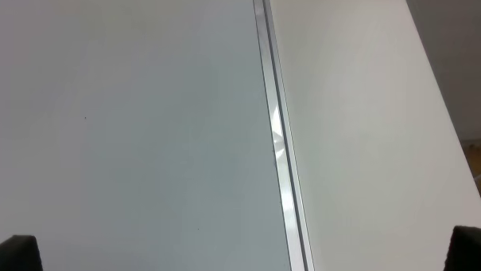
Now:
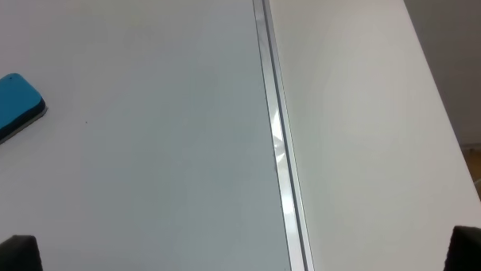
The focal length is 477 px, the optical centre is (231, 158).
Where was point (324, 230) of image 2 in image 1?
[324, 227]
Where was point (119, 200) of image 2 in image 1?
[119, 196]
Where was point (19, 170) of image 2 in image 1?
[18, 166]
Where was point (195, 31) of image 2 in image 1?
[194, 26]
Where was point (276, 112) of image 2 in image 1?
[275, 108]
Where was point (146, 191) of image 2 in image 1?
[146, 188]
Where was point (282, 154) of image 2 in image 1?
[282, 149]
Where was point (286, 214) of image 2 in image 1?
[286, 211]
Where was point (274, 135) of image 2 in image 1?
[274, 131]
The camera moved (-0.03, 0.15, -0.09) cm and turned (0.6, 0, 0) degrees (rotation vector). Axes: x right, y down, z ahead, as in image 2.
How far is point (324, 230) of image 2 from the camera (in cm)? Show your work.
Match in image 1: (324, 227)
Lens distortion: small
Without the rotation = (324, 227) rotated by (-0.6, 0, 0) degrees = (324, 232)
Parallax in y = 232 - 230 = 2 px, too small to triangulate
Estimated depth ≈ 41.7 cm
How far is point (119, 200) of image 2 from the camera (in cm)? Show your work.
Match in image 1: (119, 196)
Lens distortion: small
Without the rotation = (119, 196) rotated by (-0.6, 0, 0) degrees = (119, 201)
Parallax in y = 201 - 200 = 1 px, too small to triangulate
Estimated depth ≈ 43.5 cm
